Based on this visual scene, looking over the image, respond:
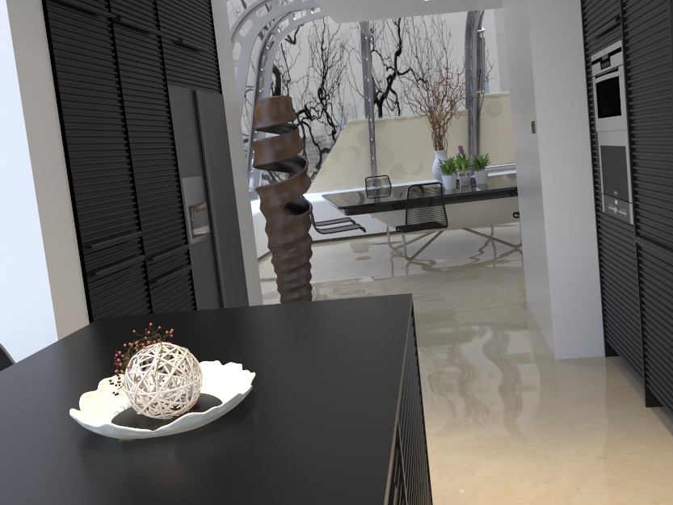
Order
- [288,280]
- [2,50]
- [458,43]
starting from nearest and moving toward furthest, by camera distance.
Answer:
1. [2,50]
2. [288,280]
3. [458,43]

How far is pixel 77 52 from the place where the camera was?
10.4 feet

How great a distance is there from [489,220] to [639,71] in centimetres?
506

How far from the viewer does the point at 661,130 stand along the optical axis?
106 inches

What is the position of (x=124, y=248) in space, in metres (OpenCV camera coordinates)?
(-1.03, -0.02, 3.48)

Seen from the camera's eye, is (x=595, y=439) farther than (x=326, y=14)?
No

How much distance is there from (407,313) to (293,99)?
29.1ft

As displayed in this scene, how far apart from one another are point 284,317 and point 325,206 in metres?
8.51

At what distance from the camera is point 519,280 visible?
20.9ft

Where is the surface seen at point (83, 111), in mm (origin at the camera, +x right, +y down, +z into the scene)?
(-1133, -634, 3191)

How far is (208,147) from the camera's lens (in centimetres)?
474

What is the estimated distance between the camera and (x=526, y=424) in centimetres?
325

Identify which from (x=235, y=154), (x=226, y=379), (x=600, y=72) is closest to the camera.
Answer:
(x=226, y=379)

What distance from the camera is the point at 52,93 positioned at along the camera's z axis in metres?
2.95

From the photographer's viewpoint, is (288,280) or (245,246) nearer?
(245,246)

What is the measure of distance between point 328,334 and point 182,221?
8.63 ft

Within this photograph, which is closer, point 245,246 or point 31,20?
point 31,20

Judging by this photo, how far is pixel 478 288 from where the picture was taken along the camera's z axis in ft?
20.4

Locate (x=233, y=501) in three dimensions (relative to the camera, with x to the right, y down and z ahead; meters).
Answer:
(-0.14, 0.33, 0.97)

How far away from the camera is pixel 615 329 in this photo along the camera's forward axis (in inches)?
150

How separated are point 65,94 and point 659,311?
8.71 feet

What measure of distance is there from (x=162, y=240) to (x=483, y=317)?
8.10ft

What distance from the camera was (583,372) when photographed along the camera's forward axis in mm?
3851
